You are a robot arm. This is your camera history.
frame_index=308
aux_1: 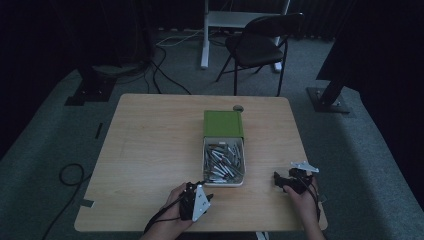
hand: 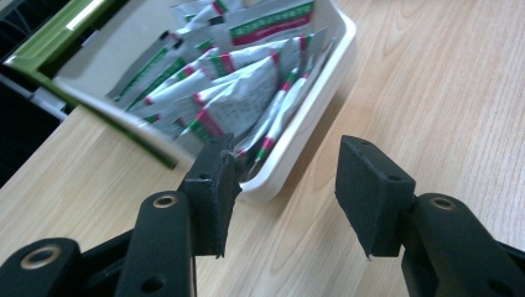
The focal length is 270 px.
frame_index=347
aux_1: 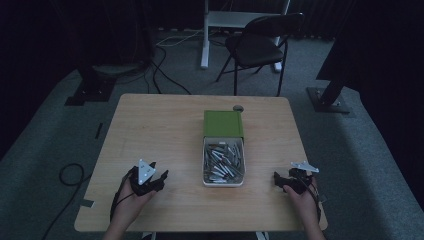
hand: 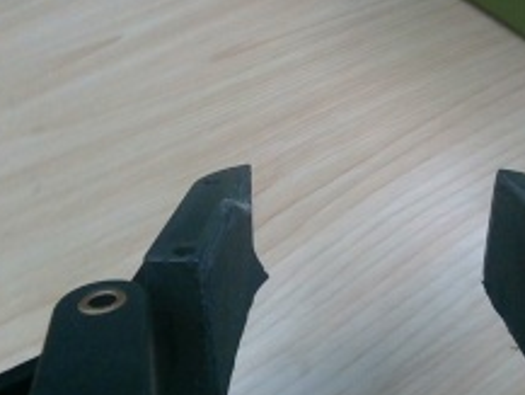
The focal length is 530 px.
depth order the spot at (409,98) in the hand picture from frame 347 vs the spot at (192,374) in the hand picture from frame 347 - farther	The spot at (409,98) in the hand picture from frame 347.
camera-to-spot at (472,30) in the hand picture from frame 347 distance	24 cm.
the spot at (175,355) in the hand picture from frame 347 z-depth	8 cm.
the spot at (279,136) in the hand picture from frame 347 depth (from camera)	22 cm.
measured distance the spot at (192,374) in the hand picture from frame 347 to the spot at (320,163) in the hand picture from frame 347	14 cm.
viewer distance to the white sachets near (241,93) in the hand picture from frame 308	15 cm.
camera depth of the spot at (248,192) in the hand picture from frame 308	13 cm.
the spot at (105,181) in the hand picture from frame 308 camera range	30 cm.
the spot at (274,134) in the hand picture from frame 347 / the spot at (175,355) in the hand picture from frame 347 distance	15 cm.
